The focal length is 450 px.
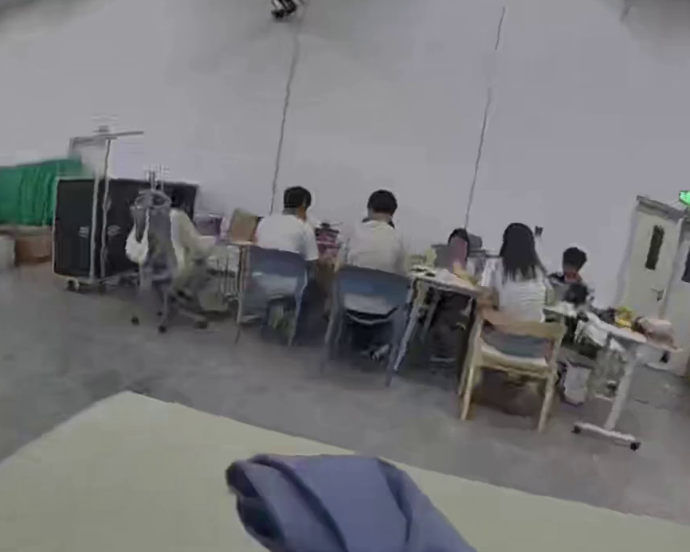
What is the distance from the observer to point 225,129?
618.4 cm

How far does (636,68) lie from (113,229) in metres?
6.530

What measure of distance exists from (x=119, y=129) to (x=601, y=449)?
7.580 meters

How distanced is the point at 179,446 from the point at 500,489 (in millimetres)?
860

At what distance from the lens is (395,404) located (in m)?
2.722

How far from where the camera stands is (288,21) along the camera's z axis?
229.11 inches

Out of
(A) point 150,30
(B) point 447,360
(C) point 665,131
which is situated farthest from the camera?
(A) point 150,30

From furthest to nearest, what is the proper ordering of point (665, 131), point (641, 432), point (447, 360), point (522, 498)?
1. point (665, 131)
2. point (447, 360)
3. point (641, 432)
4. point (522, 498)

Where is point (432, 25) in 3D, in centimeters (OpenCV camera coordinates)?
(103.8, -332.4, 537.0)

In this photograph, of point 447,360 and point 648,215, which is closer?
point 447,360

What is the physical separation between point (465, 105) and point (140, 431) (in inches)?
211.25

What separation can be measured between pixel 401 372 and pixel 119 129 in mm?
6076

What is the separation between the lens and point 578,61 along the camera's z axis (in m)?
4.953

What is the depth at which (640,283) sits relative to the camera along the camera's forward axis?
16.519 feet

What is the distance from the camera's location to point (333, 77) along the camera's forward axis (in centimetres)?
574.8

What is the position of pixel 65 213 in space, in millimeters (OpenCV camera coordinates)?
(-3091, -873, 4527)

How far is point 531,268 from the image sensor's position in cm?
261.1

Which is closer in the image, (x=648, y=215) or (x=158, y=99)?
(x=648, y=215)

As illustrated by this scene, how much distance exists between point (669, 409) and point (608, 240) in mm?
2341

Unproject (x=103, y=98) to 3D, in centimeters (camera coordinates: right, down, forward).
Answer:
(-392.4, -315.1, 665.1)

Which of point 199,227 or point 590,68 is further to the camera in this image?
point 590,68

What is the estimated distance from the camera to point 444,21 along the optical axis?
532.0 centimetres

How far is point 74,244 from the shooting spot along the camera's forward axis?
4541mm
